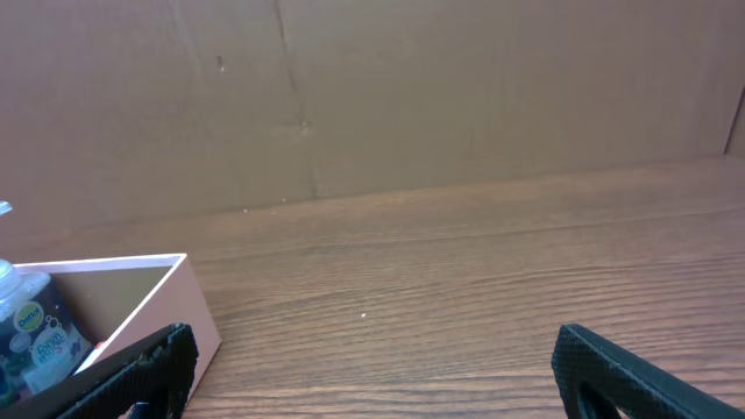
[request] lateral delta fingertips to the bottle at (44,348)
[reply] 270 mm left.
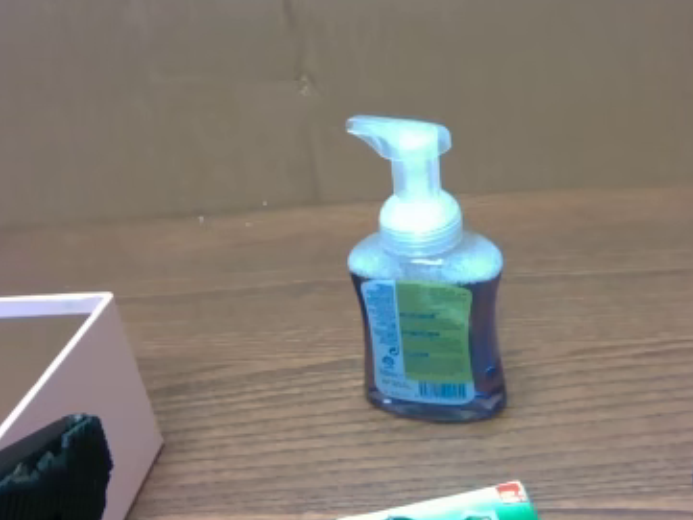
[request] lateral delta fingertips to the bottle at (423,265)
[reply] 13 mm right.
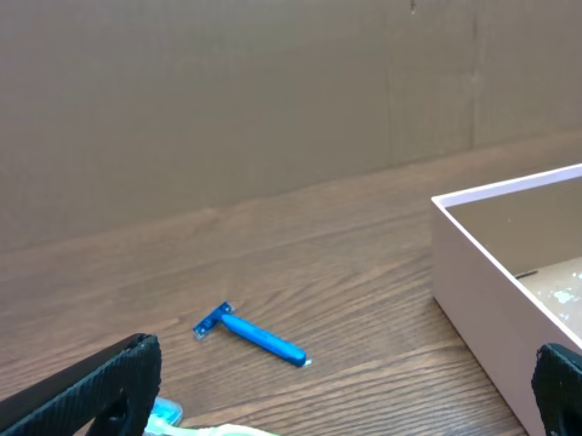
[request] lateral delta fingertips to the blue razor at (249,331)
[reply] 83 mm left.
